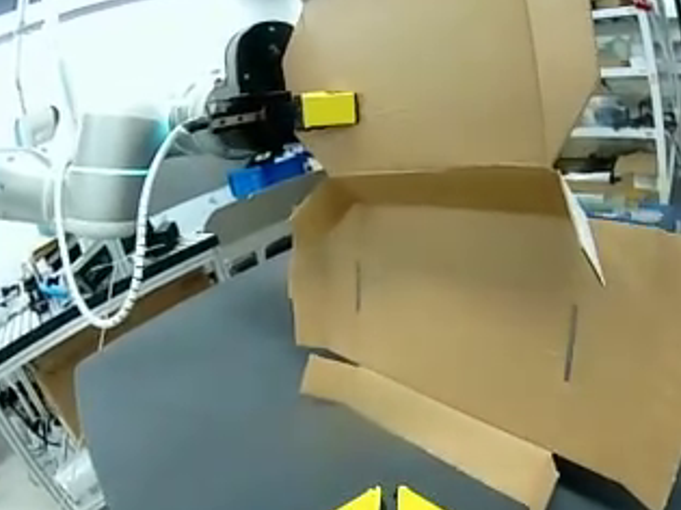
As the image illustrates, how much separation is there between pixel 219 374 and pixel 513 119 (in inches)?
16.65

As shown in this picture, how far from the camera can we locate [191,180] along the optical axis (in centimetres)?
305.1

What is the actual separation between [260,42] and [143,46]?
3.324 m

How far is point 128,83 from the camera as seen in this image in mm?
2959

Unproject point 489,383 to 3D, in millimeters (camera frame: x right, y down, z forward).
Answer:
(101, 86, 288)

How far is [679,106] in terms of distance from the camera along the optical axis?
2.020m

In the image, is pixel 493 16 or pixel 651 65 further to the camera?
pixel 651 65

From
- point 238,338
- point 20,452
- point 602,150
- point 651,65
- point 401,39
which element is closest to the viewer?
point 401,39

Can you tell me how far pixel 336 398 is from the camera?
392 millimetres

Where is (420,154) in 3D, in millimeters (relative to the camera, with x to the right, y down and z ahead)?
(46, -60, 263)

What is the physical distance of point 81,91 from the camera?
273.7 cm

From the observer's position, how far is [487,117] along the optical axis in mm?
214

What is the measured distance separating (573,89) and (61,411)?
1709 mm

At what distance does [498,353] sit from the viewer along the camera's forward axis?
0.911 feet

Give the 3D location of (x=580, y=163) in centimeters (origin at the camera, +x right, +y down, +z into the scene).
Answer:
(160.4, -68.8, 277.4)

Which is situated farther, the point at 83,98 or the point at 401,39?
the point at 83,98

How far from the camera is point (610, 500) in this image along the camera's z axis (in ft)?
0.671

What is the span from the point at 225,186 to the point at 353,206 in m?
2.783

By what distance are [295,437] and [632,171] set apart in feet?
8.880

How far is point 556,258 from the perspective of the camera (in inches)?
9.21

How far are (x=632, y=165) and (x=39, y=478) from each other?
126.83 inches

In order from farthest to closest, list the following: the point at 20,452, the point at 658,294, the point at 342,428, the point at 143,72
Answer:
1. the point at 143,72
2. the point at 20,452
3. the point at 342,428
4. the point at 658,294

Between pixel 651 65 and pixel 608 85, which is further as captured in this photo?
pixel 608 85
